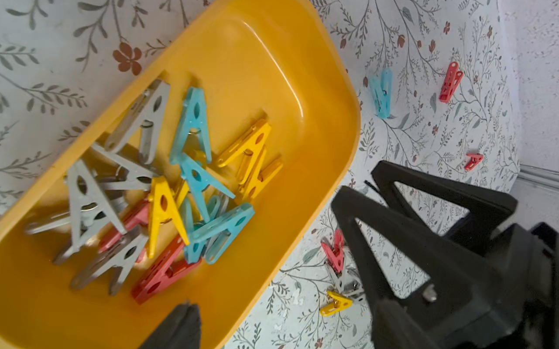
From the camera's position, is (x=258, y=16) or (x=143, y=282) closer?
(x=258, y=16)

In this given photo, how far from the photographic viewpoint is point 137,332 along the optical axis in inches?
8.98

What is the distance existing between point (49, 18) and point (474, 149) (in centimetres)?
66.1

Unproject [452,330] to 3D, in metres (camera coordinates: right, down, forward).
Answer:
(0.068, 0.058, 0.116)

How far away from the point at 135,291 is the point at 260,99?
0.174 meters

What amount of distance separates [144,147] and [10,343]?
0.114m

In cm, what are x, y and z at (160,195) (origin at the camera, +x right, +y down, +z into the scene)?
(-8.3, 1.3, 21.2)

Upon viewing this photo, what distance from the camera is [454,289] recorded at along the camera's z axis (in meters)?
0.119

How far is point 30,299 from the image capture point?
6.87 inches

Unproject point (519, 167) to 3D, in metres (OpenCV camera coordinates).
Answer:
(0.688, -0.021, 0.803)

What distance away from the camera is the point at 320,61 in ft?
0.729

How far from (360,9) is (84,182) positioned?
0.940 ft

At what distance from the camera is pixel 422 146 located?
1.470ft

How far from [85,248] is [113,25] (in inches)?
5.59

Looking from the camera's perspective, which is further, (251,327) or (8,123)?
(251,327)

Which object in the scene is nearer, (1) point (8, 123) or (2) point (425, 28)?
(1) point (8, 123)

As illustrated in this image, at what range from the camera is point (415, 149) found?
44.0cm

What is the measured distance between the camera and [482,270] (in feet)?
0.393

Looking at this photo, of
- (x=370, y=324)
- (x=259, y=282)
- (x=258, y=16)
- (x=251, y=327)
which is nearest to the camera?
(x=258, y=16)

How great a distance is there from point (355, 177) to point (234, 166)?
178 mm

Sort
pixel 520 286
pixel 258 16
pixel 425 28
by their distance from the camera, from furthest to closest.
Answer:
pixel 425 28 → pixel 258 16 → pixel 520 286

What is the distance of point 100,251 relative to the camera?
0.214 m

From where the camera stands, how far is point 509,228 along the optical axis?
152 mm
